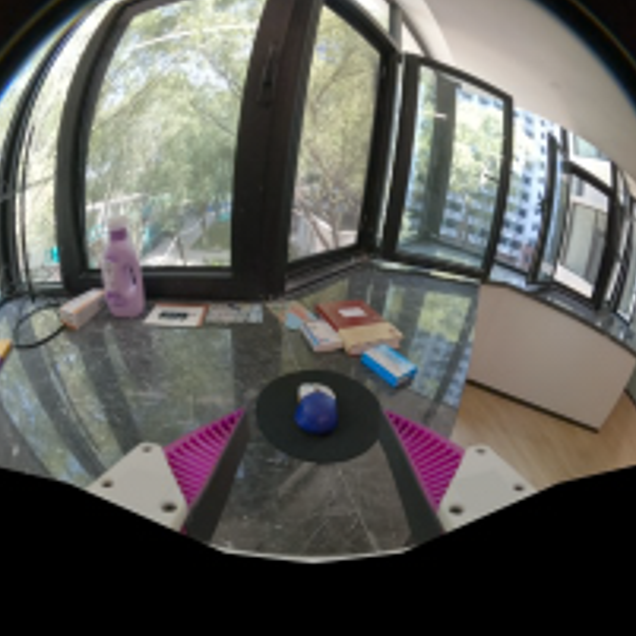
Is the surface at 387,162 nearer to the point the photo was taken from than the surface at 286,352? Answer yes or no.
No.

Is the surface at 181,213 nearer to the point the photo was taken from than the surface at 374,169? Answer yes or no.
Yes.

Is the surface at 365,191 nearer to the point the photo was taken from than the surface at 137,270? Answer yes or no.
No.

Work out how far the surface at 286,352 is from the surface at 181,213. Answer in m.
0.493 m.

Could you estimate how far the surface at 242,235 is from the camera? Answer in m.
0.683 m.

